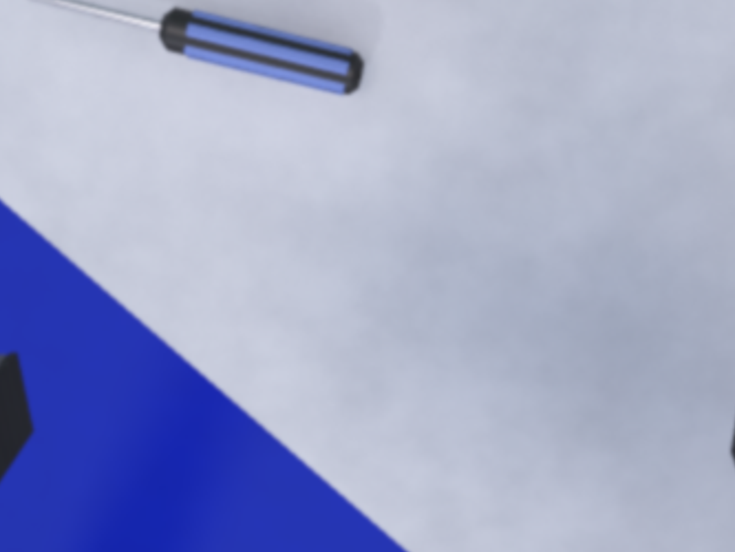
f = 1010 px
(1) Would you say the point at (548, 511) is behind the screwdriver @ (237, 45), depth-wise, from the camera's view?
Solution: yep
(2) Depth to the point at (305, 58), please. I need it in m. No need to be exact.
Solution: 0.35m
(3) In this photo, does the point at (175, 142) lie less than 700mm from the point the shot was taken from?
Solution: yep
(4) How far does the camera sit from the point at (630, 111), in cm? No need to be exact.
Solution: 37cm
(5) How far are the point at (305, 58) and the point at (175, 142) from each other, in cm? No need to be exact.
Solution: 6cm
